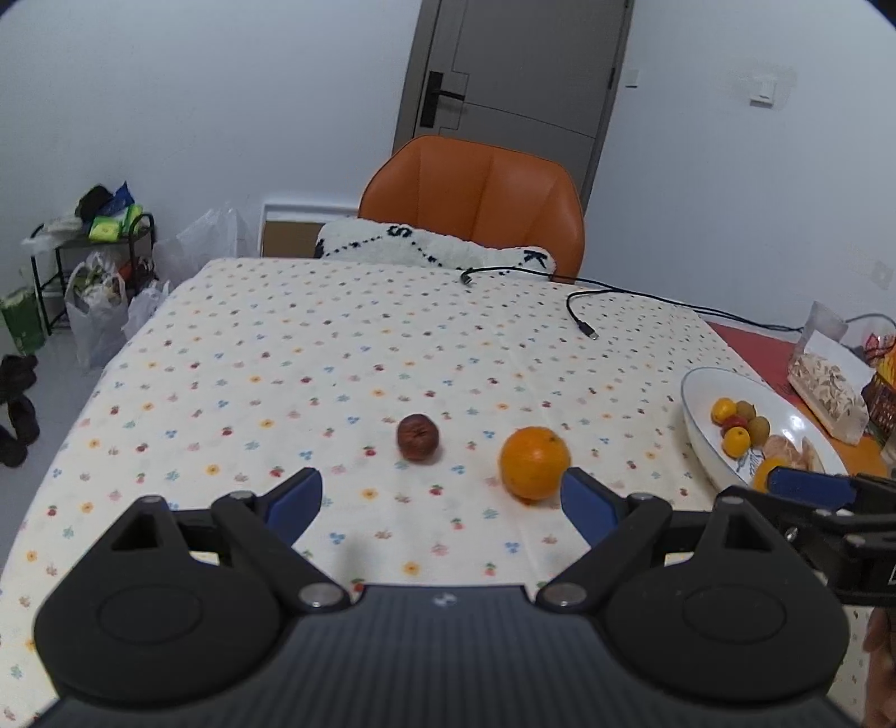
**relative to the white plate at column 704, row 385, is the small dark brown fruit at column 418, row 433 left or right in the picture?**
Left.

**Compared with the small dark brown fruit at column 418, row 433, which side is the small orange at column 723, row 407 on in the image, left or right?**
Right.

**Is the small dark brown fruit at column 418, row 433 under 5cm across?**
Yes.

